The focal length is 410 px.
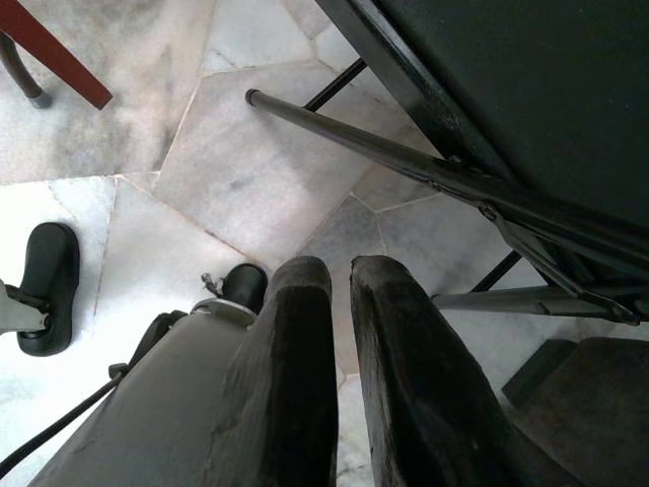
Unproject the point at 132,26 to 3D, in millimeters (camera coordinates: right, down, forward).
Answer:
(-289, -321, 613)

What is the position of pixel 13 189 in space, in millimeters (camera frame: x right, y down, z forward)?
(-461, -76, 605)

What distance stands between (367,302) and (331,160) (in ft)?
1.93

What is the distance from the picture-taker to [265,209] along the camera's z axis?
0.64m

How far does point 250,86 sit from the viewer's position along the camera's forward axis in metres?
0.63

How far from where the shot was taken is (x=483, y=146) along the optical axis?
0.825 feet

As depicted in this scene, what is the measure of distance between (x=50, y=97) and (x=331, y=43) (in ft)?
1.41

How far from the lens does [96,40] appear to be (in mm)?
608

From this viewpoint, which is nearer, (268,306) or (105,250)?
(268,306)

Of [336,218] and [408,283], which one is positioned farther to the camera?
[336,218]

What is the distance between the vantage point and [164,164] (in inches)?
24.56

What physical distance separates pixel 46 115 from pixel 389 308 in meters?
0.71

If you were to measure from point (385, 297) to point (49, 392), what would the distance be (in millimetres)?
730

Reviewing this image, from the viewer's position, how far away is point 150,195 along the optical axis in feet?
2.05

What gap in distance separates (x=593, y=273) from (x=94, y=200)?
0.64 m

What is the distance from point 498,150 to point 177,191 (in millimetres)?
503

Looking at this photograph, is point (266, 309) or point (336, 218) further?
point (336, 218)

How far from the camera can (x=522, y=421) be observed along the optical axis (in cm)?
59.8

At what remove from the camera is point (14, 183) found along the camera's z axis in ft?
1.98

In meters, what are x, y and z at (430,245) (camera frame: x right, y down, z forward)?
(0.174, 0.008, 0.675)

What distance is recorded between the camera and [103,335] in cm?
62.6
